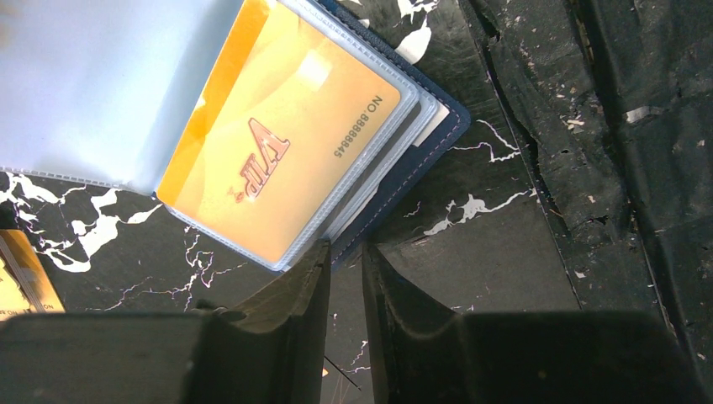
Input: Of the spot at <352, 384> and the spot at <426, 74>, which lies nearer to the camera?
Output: The spot at <426, 74>
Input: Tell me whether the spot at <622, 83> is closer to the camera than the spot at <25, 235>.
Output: Yes
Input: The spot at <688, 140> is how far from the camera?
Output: ~0.126 metres
